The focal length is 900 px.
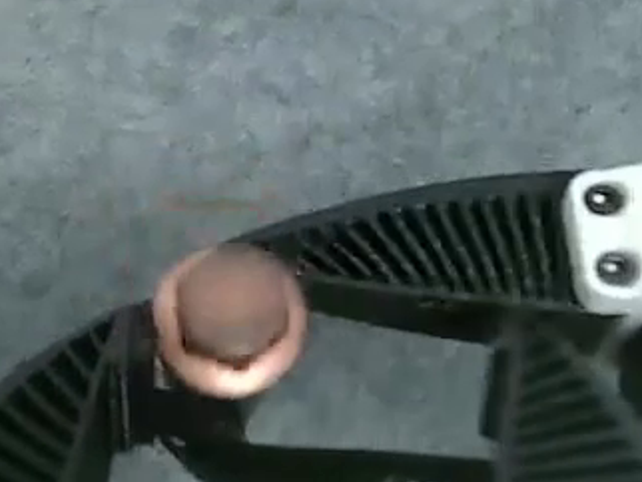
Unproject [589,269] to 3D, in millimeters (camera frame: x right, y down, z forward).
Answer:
(36, 4, 129)

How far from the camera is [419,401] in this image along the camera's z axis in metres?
0.33

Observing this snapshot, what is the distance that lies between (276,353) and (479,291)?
1.34 inches

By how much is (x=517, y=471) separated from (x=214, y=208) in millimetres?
248

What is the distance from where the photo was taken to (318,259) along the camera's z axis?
0.487ft

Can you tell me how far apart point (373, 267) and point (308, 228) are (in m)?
0.01

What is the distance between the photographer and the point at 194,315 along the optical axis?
0.12 meters

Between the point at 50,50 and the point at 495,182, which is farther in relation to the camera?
the point at 50,50

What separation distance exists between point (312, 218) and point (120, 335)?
0.04 m

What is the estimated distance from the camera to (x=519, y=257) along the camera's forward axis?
0.455 feet

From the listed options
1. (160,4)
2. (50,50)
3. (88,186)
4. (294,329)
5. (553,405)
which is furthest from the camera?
(160,4)

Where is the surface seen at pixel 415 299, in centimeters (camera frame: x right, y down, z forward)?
(1.5, 0.9, 14.3)

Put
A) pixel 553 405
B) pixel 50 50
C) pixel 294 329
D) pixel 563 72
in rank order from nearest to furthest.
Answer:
pixel 553 405 < pixel 294 329 < pixel 50 50 < pixel 563 72

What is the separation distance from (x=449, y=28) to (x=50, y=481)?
0.38m

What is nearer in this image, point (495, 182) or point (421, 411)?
point (495, 182)

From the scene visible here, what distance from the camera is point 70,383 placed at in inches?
4.26

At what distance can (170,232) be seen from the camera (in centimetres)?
32.4

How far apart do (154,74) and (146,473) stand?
0.523ft

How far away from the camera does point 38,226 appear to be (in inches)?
11.99

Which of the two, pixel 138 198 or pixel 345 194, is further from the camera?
pixel 345 194

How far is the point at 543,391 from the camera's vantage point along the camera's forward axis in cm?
10.8

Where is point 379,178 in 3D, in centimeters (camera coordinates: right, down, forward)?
(2.4, -2.6, 37.5)

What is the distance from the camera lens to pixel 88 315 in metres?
0.30
